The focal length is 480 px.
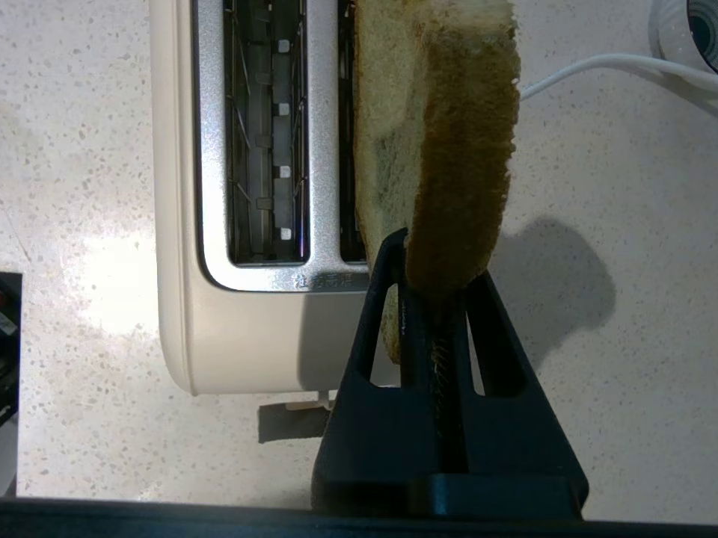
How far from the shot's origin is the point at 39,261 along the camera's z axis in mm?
322

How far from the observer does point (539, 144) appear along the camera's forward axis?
37.7 cm

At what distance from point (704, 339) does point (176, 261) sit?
0.455 meters

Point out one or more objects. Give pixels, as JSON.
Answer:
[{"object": "bread", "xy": [449, 134]}]

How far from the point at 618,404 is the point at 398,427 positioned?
412 millimetres

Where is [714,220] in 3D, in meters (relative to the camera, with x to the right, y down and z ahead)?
(0.318, -0.044, 0.410)

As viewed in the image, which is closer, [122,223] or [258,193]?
[258,193]

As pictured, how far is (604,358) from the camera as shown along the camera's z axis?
402 mm

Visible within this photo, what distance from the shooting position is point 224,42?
0.586 feet

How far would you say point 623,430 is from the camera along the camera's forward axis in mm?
412

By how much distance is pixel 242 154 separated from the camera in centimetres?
18.2

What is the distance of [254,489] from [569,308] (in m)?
0.288

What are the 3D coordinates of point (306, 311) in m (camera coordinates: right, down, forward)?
(-0.020, 0.016, 0.186)

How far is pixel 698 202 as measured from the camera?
407mm

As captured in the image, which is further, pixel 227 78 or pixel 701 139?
pixel 701 139

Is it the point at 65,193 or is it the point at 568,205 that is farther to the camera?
the point at 568,205

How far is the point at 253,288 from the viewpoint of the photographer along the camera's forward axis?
18.3 centimetres

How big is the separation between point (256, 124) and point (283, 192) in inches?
1.07
